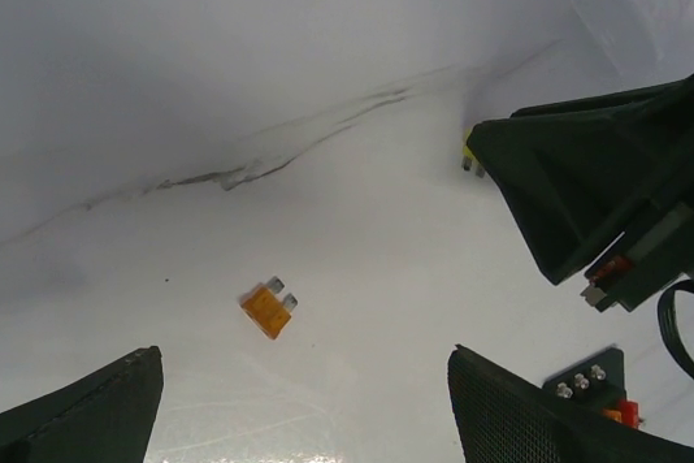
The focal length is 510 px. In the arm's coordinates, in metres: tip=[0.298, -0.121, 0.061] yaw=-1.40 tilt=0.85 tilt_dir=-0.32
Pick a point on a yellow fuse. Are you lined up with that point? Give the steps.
Yellow fuse: at (270, 312)
Spot straight below the gripper: (221, 320)
Error right in the picture ~ 0.019 m
Error up in the picture ~ 0.001 m
Picture right, in the arm's axes = (cos(yaw), sin(yaw)) = (cos(-1.40), sin(-1.40)) = (0.170, -0.985)
Picture up, in the arm's axes = (-sin(yaw), cos(yaw)) = (0.985, 0.170)
Move = error right * picture right + error up * picture up = 0.019 * (0.170, -0.985) + 0.001 * (0.985, 0.170) = (0.004, -0.019) m
Target = tip + move = (0.298, -0.121) + (0.004, -0.019) = (0.302, -0.140) m
Distance to move = sqrt(0.004**2 + (-0.019)**2) = 0.019 m
Lined up (within 0.02 m)? 0.019 < 0.02, so yes
